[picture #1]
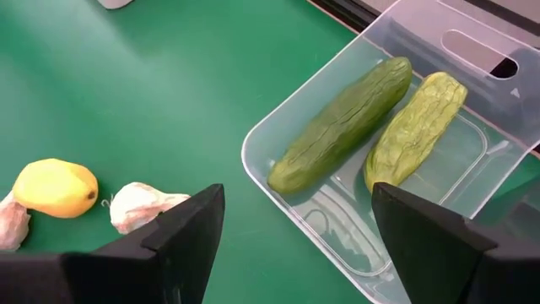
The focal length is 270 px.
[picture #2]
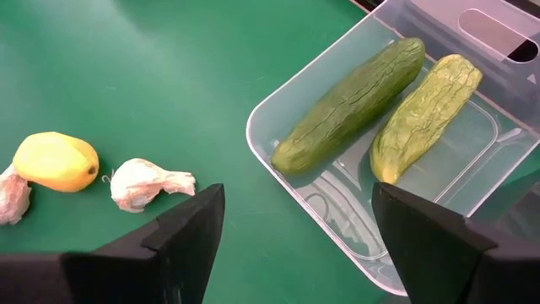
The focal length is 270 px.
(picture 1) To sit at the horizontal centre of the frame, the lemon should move right.
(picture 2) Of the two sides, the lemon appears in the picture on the left.
